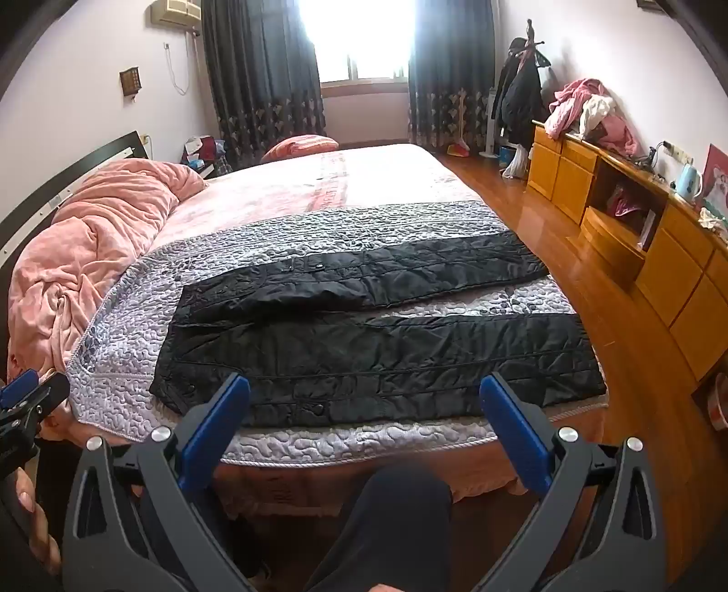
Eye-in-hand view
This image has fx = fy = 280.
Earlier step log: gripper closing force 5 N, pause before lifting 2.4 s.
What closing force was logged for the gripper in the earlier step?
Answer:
The logged closing force was 5 N.
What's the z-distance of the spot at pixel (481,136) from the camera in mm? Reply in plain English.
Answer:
I'd estimate 2952 millimeters.
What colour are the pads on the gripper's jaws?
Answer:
The pads are blue.
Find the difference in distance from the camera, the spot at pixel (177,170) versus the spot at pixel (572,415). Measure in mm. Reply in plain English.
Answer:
Approximately 884 millimeters.
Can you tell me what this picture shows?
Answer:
A pair of black quilted pants lies spread out on a bed in a bedroom, with gripper jaws in the foreground and wooden cabinets along the right wall.
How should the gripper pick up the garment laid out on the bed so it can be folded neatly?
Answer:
Grip by the edges, lift gently
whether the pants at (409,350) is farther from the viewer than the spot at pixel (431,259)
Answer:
No.
